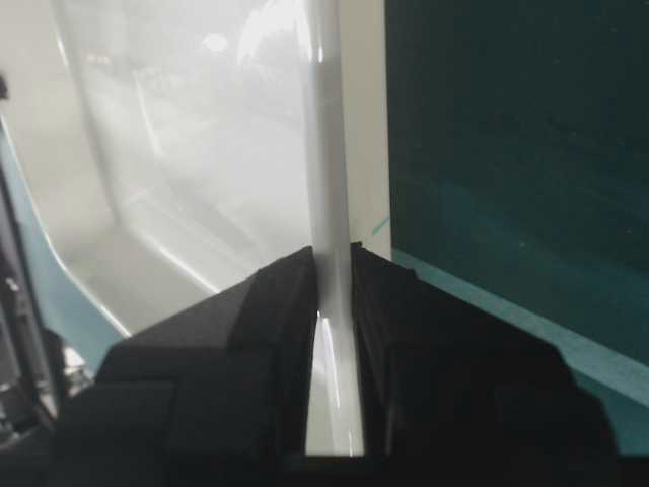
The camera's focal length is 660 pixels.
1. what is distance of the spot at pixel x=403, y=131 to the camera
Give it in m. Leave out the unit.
0.203
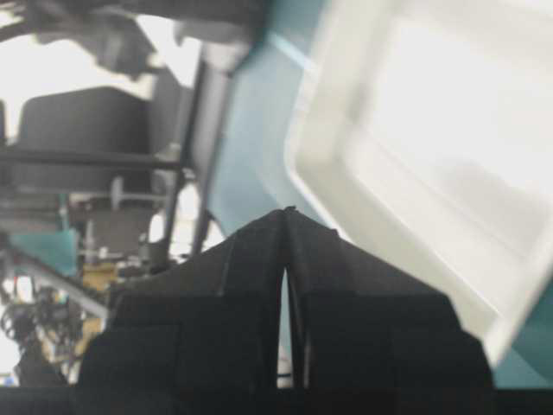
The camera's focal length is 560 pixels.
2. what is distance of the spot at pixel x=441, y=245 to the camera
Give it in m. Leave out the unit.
0.366
